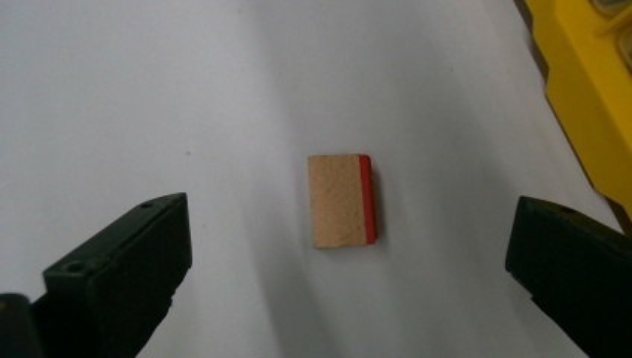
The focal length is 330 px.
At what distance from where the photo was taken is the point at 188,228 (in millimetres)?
85

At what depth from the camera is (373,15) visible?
0.156 metres

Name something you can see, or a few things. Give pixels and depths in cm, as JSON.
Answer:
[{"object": "wooden block", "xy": [343, 200], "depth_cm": 12.2}]

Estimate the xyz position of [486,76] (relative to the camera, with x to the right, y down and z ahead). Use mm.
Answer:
(80, -48, 150)

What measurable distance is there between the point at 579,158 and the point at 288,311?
0.143 m

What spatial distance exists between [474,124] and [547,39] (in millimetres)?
46

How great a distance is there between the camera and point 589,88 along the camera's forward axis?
12.7cm

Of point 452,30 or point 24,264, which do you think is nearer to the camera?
point 24,264

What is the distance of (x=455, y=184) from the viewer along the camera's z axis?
139 millimetres

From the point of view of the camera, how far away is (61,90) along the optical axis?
0.147 metres

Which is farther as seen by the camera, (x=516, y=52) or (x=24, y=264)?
(x=516, y=52)

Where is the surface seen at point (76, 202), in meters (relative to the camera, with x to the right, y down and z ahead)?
(-0.102, 0.010, 0.137)

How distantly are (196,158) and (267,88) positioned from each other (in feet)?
0.147

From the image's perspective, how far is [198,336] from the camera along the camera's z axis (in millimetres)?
127

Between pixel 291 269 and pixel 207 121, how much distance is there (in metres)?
0.074

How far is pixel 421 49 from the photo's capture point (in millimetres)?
153

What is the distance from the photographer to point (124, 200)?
13.8cm

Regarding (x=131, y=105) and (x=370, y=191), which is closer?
(x=370, y=191)
